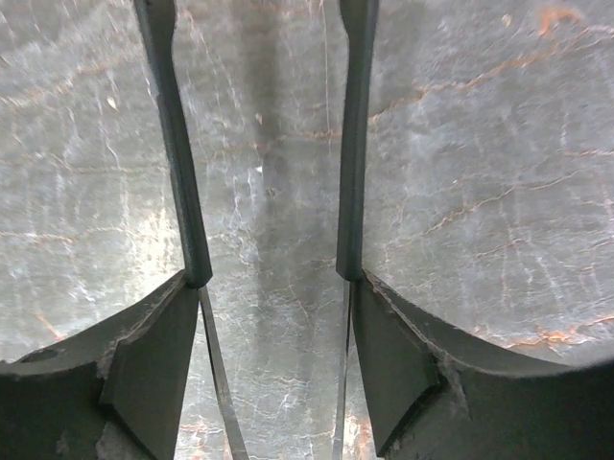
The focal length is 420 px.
In the actual world, the point at 291,21 is how far from the point at 258,293 in centimetres?
Answer:
13.1
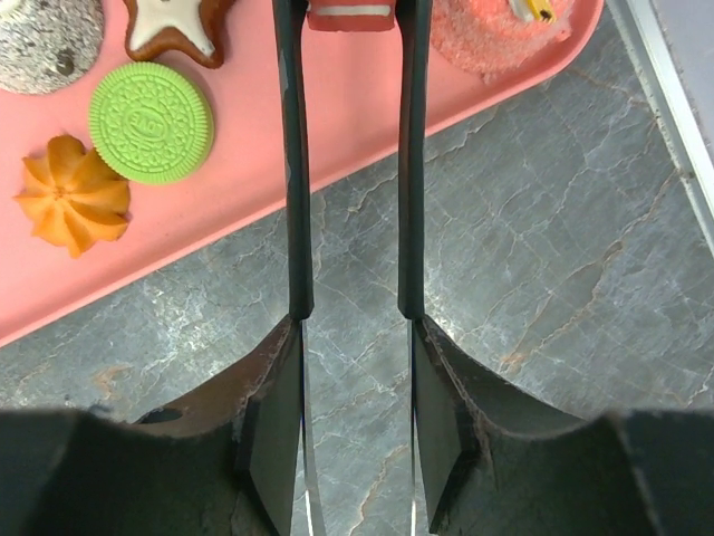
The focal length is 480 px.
In the actual world, the point at 523,206 is how far from the point at 201,269 in centimetres?
Answer:
13.9
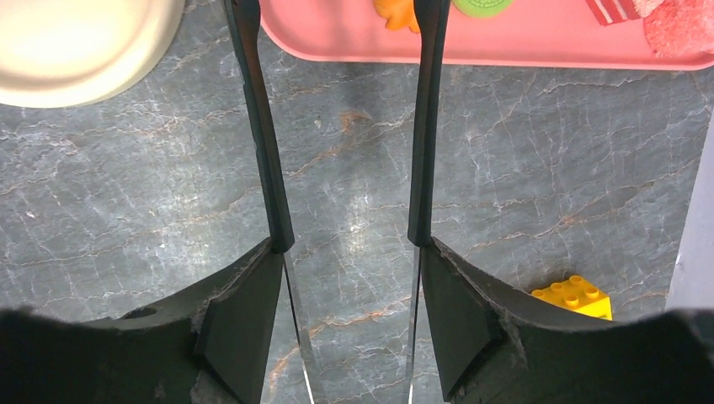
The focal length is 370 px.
In the actual world, the point at 332,240 is how far from the point at 486,261 in centimetres?
Answer:
11.9
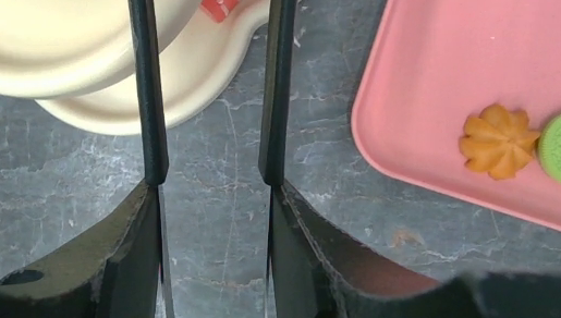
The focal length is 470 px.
In the actual world, the point at 517,99 is how far from the point at 197,32 in centimetres?
Answer:
19.6
